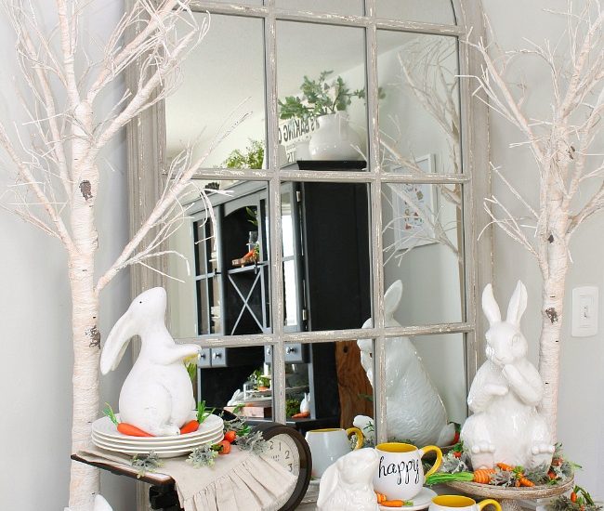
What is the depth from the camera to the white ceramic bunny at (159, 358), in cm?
138.1
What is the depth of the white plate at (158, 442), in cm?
132.4
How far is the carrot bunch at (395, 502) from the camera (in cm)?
155.2
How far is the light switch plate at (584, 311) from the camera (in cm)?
181.9
